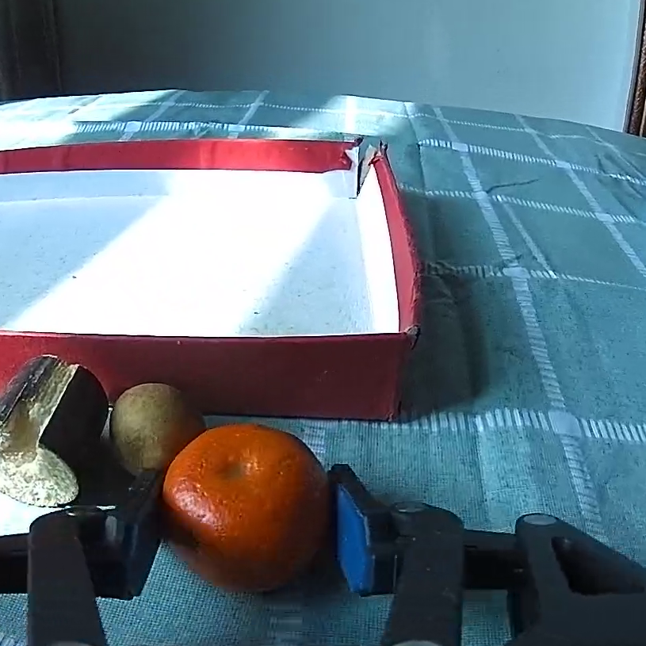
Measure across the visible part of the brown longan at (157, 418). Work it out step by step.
True size ≈ 2.6 cm
Endpoints: (118, 458), (182, 394)
Size in the image = √((182 − 118)² + (458 − 394)²) = 91 px
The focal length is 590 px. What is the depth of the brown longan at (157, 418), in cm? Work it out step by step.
Distance = focal length × true size / size in the image = 590 × 2.6 / 91 = 16.9 cm
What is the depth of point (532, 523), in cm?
8.5
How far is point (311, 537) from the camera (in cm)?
12.7
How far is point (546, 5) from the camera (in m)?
0.782
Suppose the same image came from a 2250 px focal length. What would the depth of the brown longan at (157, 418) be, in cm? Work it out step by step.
Distance = focal length × true size / size in the image = 2250 × 2.6 / 91 = 64.3 cm
